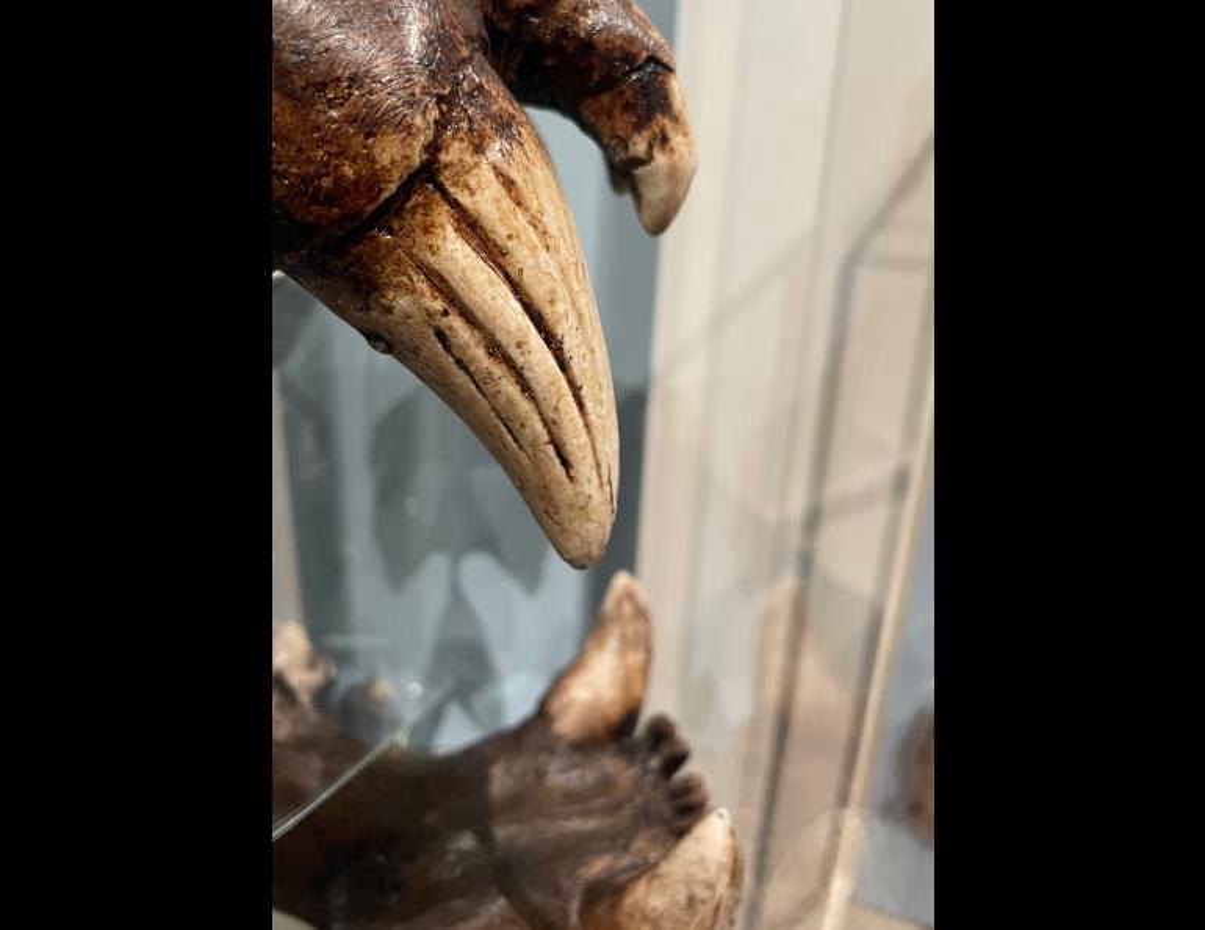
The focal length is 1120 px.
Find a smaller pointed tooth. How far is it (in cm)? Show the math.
Position in the image: (604, 670)
Endpoints: (575, 741), (639, 583)
Apparent size = √((639 - 575)² + (741 - 583)²) = 170 px
Real size ≈ 3.4 cm
Distance = focal length × real size / apparent size = 1120 × 3.4 / 170 = 22.4 cm
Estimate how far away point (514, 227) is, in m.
0.128
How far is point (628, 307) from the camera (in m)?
0.297
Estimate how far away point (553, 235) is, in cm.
13.2
